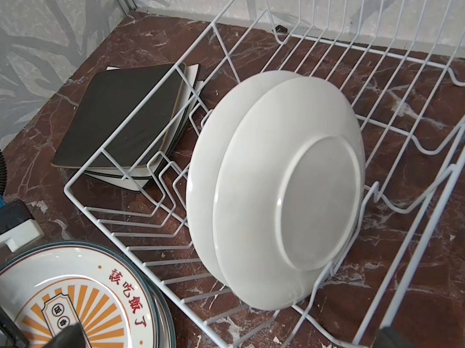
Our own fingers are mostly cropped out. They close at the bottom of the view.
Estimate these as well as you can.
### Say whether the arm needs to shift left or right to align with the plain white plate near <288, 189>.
right

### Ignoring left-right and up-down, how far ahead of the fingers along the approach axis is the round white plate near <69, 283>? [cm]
20.2

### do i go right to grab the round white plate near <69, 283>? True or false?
False.

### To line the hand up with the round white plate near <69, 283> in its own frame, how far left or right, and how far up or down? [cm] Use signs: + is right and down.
(-18.6, 18.5)

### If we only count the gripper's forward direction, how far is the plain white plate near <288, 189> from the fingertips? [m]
0.124

